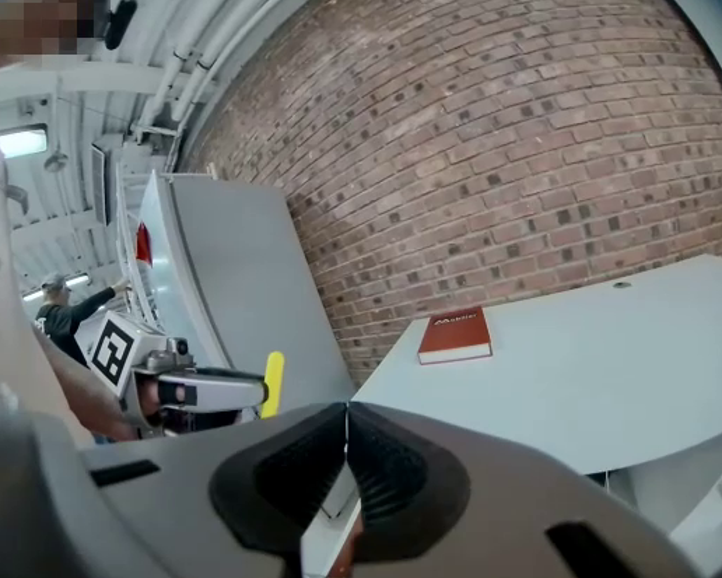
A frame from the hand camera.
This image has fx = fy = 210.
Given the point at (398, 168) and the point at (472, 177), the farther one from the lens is the point at (398, 168).
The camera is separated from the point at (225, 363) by fifty-four centimetres.
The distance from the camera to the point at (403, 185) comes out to seventy-four centimetres.
